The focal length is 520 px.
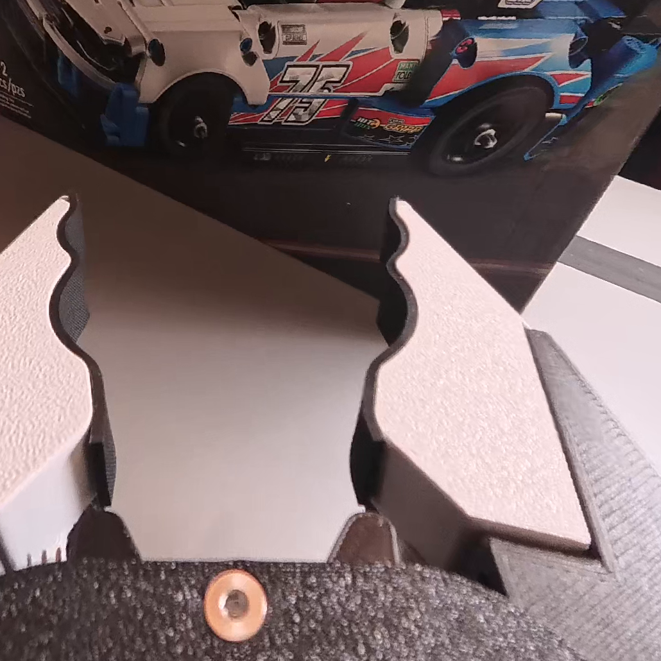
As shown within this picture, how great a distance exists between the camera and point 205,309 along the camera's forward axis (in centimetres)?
25.9

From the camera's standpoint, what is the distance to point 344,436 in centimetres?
23.3

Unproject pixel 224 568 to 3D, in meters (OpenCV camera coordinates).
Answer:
(-0.012, 0.023, 0.056)

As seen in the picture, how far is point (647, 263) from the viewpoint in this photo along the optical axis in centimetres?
40.2

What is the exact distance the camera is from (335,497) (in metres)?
0.21

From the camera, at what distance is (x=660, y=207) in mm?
478

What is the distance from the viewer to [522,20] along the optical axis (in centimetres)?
19.1

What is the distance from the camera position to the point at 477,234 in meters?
0.25

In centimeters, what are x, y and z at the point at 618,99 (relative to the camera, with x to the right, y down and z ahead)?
(10.3, -8.7, 20.0)

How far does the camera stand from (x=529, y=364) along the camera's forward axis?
0.296 feet

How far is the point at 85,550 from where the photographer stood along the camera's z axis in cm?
5.8

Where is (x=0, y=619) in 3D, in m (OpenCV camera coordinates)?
(-0.031, 0.027, 0.049)
